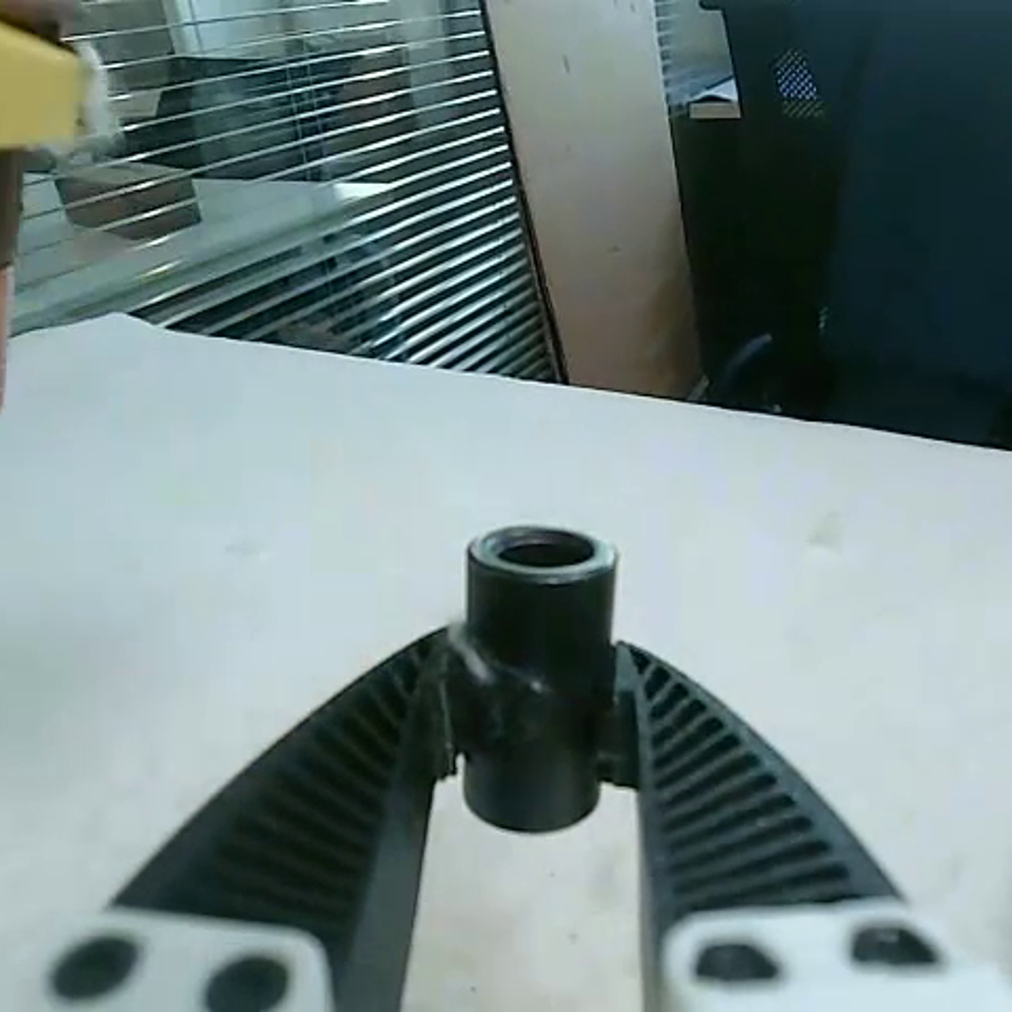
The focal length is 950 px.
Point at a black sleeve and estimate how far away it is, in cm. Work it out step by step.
Position in the image: (540, 665)
Edges: (532, 526), (532, 831)
Apparent size = 831 − 526 = 305 px
True size ≈ 4.2 cm
Distance = focal length × true size ÷ apparent size = 950 × 4.2 ÷ 305 = 13.1 cm
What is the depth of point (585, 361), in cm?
116.0
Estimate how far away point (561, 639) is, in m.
0.12
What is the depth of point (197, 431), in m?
0.51
